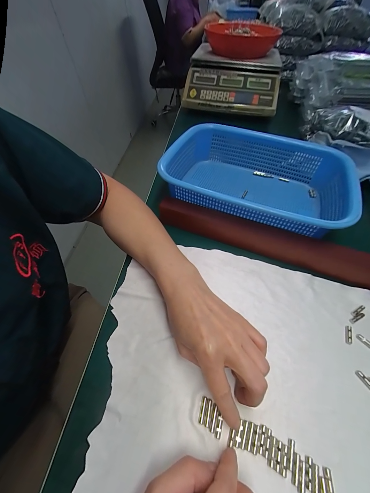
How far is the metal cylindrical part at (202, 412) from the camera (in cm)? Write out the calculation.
Opposite edges: (205, 396), (201, 424)
Physical size ≈ 2.7 cm
Apparent size = √((205 - 201)² + (424 - 396)²) = 28 px
Focal length ≈ 200 px
Depth = focal length × physical size / apparent size = 200 × 2.7 / 28 = 19.3 cm
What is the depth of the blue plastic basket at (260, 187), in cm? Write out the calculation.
Opposite edges: (161, 156), (362, 210)
Physical size ≈ 36.2 cm
Apparent size = √((362 - 161)² + (210 - 156)²) = 208 px
Depth = focal length × physical size / apparent size = 200 × 36.2 / 208 = 34.8 cm
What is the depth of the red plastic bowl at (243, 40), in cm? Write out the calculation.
Opposite edges: (204, 31), (281, 35)
Physical size ≈ 20.9 cm
Apparent size = √((281 - 204)² + (35 - 31)²) = 77 px
Depth = focal length × physical size / apparent size = 200 × 20.9 / 77 = 54.3 cm
